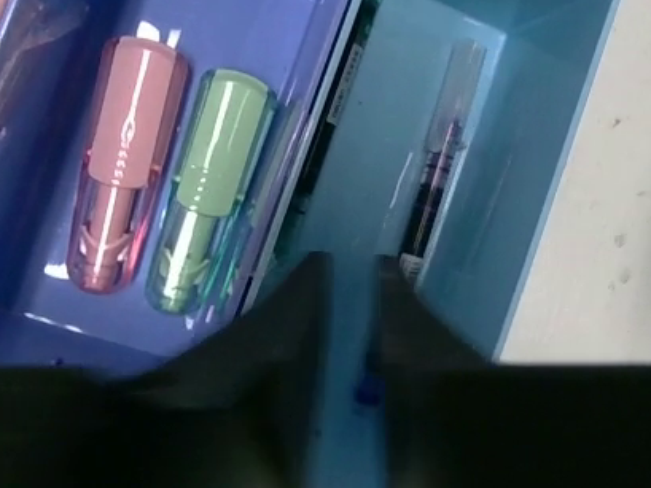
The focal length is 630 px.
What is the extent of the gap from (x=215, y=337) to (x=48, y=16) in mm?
114

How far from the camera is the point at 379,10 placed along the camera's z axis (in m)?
0.23

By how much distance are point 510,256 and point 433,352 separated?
0.11 metres

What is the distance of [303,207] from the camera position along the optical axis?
22.7 cm

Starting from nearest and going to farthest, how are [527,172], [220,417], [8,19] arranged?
[220,417]
[8,19]
[527,172]

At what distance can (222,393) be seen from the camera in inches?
2.82

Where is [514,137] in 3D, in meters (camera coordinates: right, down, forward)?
(0.065, -0.036, 0.208)

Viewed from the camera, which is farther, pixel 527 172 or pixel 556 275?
pixel 556 275

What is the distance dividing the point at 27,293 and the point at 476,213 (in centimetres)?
15.6

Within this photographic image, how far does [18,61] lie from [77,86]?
0.05m

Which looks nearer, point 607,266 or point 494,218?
point 494,218

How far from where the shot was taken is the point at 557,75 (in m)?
0.19

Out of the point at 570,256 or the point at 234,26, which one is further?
the point at 570,256

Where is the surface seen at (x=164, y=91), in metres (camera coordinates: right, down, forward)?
(-0.052, -0.050, 0.203)

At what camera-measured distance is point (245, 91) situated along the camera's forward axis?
20.6 centimetres

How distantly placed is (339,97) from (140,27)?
72 millimetres

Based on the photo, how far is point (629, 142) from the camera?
25.5 centimetres

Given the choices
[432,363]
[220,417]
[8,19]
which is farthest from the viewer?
[8,19]

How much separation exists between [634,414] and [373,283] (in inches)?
8.12

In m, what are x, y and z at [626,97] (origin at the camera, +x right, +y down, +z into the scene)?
(0.128, -0.062, 0.253)

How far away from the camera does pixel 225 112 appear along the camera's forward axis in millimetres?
204

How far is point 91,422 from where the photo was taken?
1.46 inches

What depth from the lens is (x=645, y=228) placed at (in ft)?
0.85
